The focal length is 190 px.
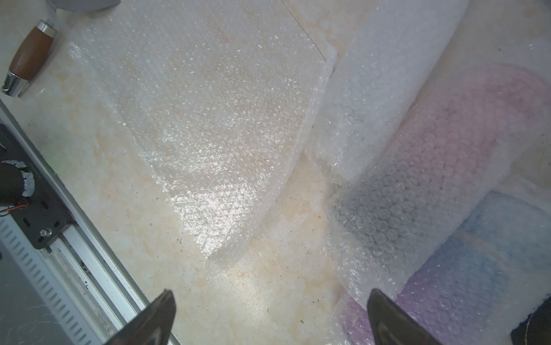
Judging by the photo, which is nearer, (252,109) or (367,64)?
(367,64)

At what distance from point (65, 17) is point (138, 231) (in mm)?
343

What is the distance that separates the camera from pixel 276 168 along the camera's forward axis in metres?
0.285

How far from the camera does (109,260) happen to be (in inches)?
12.01

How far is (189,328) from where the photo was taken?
29.5cm

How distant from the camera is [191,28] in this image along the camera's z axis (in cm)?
29.6

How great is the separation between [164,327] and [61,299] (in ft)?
1.253

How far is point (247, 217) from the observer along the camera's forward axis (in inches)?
11.36

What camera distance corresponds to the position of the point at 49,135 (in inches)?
12.34

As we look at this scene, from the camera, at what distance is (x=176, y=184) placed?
29.7cm

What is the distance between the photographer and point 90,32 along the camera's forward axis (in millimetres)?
308

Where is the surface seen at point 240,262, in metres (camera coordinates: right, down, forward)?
(-0.047, 0.116, 0.290)

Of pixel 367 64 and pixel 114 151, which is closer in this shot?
pixel 367 64

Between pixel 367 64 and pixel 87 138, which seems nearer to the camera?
pixel 367 64

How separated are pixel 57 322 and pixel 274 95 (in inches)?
18.60

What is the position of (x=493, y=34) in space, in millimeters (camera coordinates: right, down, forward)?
(304, -186, 266)

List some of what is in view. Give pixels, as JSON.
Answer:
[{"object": "wrapped vase", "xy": [477, 283]}]

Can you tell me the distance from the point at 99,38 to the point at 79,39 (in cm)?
3.4
